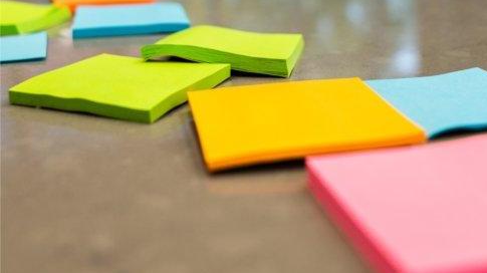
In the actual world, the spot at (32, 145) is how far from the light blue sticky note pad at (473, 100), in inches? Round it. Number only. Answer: 7
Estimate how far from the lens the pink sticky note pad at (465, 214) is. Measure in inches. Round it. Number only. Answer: 14
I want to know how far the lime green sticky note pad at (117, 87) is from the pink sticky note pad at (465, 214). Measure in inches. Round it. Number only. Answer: 7
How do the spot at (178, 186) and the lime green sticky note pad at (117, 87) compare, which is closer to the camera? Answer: spot at (178, 186)
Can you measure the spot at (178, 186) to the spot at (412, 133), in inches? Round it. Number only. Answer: 4
